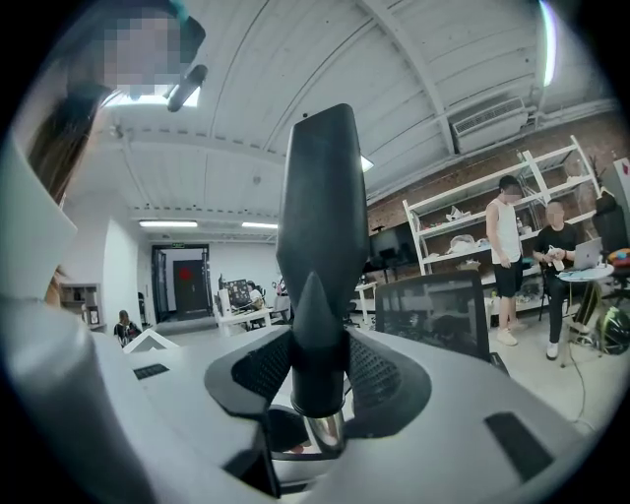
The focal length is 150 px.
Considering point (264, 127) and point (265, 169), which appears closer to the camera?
point (264, 127)

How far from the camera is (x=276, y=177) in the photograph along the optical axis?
2625mm

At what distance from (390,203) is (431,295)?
3.116 m

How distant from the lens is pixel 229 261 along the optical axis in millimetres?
4935

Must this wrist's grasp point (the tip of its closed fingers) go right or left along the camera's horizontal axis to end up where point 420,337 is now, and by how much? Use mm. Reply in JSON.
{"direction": "right", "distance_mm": 453}

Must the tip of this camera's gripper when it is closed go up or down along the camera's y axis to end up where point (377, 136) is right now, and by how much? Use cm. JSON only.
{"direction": "up", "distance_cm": 195.6}

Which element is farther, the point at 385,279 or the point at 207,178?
the point at 385,279

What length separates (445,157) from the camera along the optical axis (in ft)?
7.119

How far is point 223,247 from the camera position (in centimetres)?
488.9

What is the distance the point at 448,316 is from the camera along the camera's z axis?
19.12 inches

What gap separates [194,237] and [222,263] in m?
1.314

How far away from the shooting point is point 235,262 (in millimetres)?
5049

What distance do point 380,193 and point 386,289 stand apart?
322.7 cm

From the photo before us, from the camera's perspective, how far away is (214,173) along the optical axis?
2081 mm

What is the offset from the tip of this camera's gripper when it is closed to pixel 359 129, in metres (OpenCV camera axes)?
(0.608, -1.923, 1.669)

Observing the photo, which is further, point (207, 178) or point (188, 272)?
point (188, 272)

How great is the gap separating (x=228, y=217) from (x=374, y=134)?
3.672m

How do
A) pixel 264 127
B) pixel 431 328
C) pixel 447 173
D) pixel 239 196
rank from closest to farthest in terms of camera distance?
pixel 431 328
pixel 264 127
pixel 447 173
pixel 239 196

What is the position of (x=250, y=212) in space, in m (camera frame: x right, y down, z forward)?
(-1.842, -1.185, 3.729)

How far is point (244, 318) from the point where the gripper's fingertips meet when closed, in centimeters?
183.7

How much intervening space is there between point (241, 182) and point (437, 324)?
10.849ft

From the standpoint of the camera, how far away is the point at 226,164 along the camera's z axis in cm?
199.8

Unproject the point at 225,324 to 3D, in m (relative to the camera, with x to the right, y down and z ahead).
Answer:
(-1.052, 0.772, 1.446)

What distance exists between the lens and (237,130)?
4.824ft

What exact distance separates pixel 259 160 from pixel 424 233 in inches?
107.73

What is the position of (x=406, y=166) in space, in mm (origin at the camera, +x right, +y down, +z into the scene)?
(1871, -1924, 2670)

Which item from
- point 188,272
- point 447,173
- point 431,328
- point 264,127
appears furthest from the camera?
point 188,272
